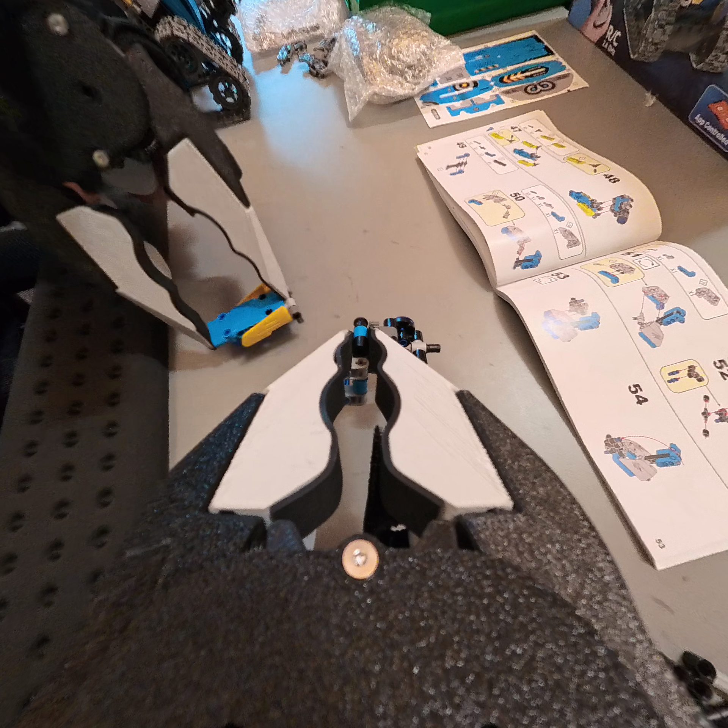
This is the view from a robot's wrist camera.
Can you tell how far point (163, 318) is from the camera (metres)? It's roughly 0.194 metres from the lens.
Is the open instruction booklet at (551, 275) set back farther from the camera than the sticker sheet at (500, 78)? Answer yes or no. No
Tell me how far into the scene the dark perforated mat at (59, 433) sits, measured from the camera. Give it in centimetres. Depth: 19.8 centimetres.
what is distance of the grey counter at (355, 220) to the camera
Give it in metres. The depth is 0.280 metres.
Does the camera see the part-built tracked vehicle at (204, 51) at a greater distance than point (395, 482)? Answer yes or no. Yes
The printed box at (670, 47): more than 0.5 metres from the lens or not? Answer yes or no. No
